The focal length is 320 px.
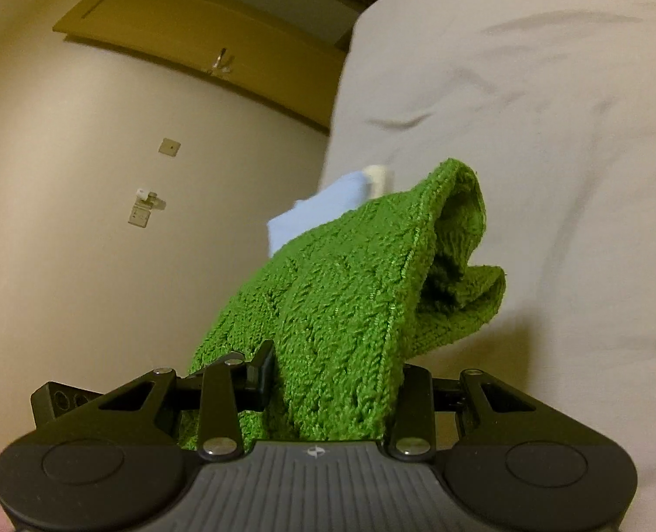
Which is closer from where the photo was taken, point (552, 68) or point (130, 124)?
point (552, 68)

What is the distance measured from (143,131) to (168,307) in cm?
89.5

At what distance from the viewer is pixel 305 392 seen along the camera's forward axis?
0.297 feet

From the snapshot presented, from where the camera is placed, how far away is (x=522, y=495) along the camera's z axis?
0.122ft

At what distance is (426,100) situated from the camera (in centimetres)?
57.7

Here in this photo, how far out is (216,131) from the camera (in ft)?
5.231

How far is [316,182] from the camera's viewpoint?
6.476 ft

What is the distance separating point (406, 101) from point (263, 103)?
143.4 cm

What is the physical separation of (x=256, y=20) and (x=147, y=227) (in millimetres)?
1513

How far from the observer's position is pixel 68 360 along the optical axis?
3.461ft

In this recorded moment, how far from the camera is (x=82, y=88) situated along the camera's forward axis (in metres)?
1.145

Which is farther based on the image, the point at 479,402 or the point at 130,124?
the point at 130,124

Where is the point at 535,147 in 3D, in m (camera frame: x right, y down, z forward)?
(0.284, -0.164, 0.361)

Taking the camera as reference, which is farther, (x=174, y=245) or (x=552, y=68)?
(x=174, y=245)

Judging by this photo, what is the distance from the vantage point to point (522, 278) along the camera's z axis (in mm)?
345

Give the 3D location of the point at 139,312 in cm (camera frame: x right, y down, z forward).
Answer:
(-84.7, 20.4, 128.6)

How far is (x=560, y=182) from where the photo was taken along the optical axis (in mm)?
323

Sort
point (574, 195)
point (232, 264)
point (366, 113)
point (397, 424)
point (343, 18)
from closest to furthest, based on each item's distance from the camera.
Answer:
point (397, 424) → point (574, 195) → point (366, 113) → point (232, 264) → point (343, 18)

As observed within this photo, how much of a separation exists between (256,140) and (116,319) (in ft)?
3.992

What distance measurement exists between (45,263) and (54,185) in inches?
14.46

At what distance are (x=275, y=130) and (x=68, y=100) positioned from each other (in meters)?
1.236

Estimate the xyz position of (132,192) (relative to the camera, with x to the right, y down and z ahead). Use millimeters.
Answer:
(-914, -355, 1312)

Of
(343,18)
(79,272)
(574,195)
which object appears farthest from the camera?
(343,18)
